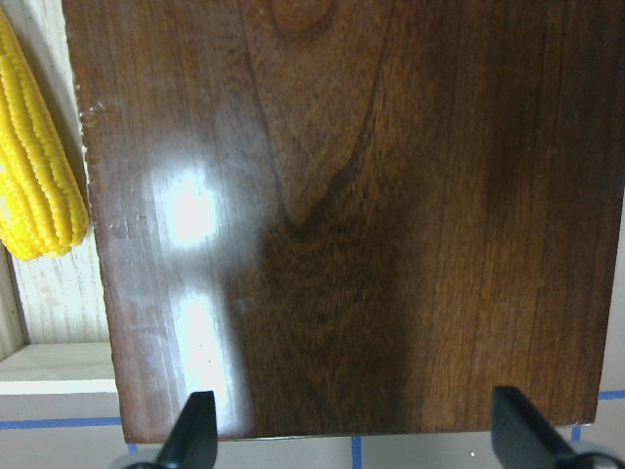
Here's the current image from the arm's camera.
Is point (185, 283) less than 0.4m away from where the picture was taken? Yes.
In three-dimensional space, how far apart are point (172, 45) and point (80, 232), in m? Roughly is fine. Between point (172, 45) and point (80, 232), the distance is 0.18m.
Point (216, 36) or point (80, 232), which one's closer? Of the two, point (80, 232) and point (216, 36), the one nearest the camera is point (216, 36).
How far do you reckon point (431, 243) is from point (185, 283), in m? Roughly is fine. Measured in 3D, the distance from point (431, 243) to point (185, 283) is 0.12m.
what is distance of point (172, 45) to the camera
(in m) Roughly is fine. Point (172, 45) lies at roughly 0.20m from the camera.
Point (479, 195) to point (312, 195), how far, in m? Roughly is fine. The direct distance between point (479, 195) and point (312, 195) works out to 0.08m.
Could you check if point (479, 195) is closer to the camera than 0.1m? No.
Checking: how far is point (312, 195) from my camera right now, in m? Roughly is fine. Along the camera's viewing axis, point (312, 195) is 0.21m out.
